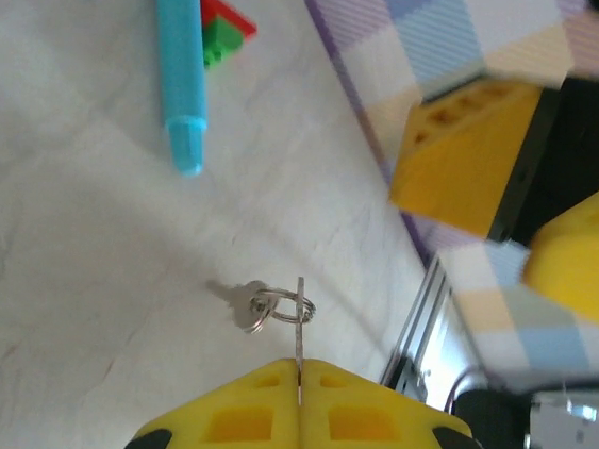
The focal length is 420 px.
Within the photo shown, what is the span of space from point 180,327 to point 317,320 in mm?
162

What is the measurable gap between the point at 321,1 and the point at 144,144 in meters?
0.411

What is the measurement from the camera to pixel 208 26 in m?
0.346

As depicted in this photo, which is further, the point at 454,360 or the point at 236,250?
the point at 454,360

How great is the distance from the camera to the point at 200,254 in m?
0.321

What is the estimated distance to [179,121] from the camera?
0.304m

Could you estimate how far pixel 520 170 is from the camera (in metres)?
0.150

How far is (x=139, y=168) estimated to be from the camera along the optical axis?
0.969ft

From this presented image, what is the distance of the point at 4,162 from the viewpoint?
229 mm

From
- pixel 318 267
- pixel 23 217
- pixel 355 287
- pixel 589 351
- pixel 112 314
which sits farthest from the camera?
pixel 589 351

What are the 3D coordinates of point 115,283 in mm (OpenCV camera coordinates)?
(-117, 38, 264)

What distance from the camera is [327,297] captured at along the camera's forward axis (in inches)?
17.19

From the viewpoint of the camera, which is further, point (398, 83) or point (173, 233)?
point (398, 83)

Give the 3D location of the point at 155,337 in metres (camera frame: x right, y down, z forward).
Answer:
(-0.096, 0.076, 0.278)

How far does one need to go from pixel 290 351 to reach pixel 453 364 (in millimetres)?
394

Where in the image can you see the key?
[298,315]

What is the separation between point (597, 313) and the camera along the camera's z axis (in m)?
0.088

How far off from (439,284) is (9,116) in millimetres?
621
